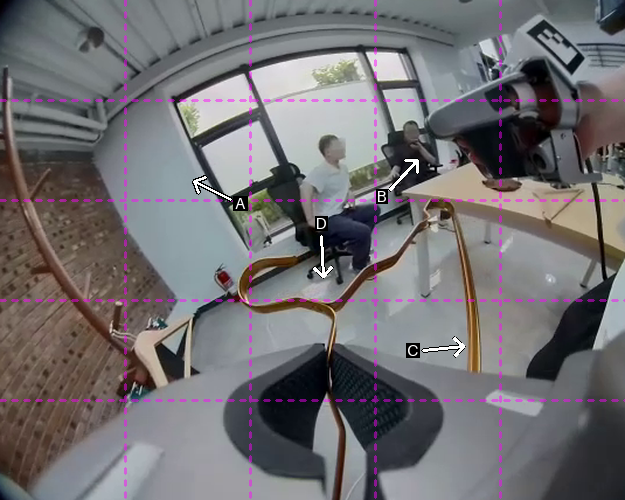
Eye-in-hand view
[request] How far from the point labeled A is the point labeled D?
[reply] around 5.7 ft
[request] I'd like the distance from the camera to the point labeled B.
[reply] around 5.9 ft
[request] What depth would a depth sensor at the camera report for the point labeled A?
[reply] around 5.6 ft
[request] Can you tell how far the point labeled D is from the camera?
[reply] around 5.9 ft
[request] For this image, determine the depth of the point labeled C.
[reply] around 2.2 ft
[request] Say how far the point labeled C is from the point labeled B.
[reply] around 6.6 ft
